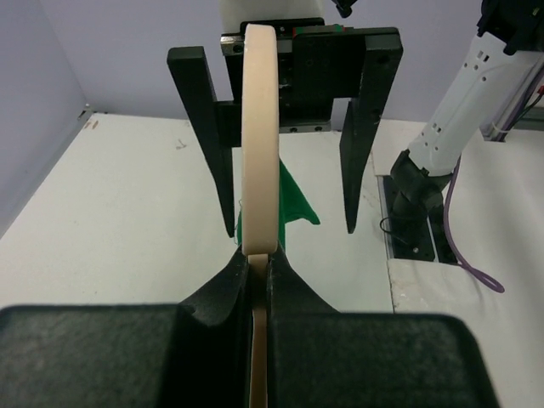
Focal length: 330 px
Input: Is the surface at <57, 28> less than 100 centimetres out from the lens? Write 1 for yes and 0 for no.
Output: 1
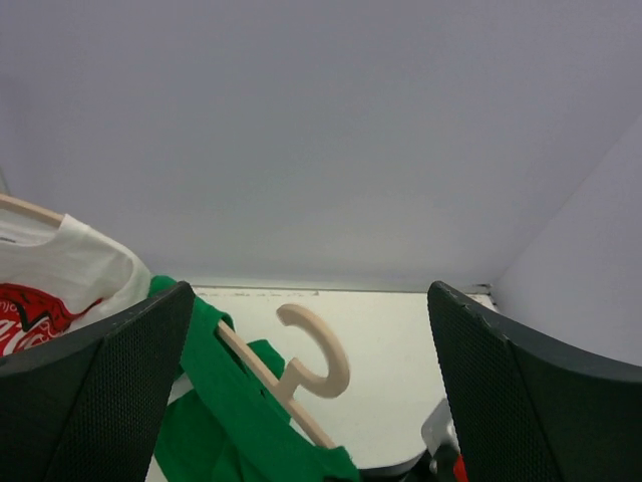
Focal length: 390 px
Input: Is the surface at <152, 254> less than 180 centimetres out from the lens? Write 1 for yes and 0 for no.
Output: 1
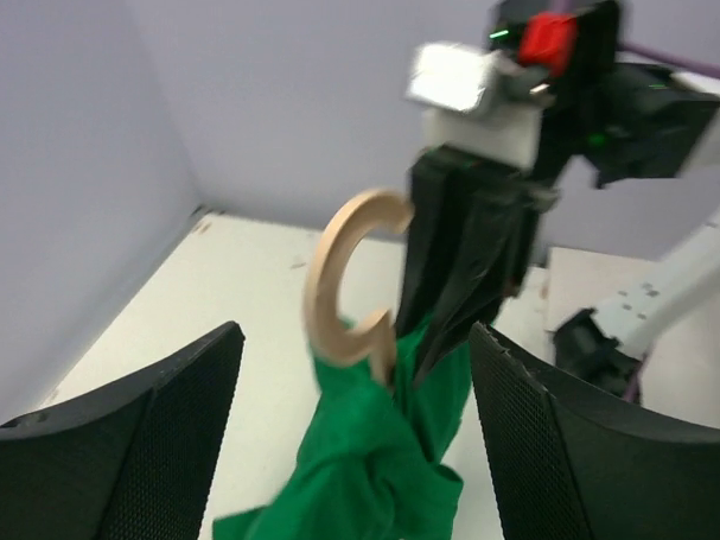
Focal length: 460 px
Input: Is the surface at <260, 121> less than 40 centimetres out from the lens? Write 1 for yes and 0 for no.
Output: 0
